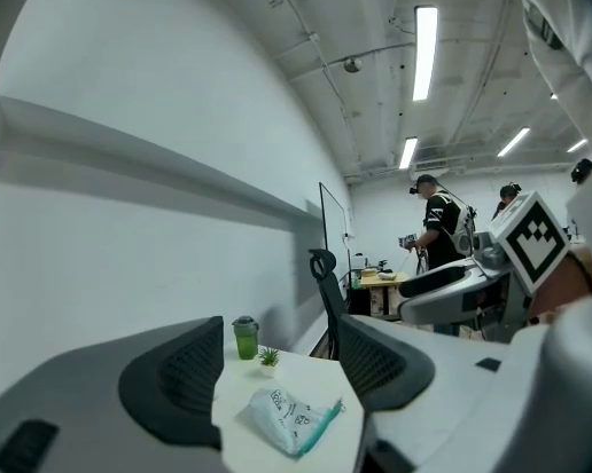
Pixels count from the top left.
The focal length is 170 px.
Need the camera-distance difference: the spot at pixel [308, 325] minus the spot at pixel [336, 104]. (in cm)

-39.7 cm

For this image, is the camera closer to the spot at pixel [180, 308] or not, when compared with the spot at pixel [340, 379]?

No

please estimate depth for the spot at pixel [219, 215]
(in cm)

78.8 cm

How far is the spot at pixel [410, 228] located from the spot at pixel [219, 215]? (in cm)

489.6 cm

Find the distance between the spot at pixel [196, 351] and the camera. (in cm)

6.1 cm

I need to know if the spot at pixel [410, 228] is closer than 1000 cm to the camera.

Yes

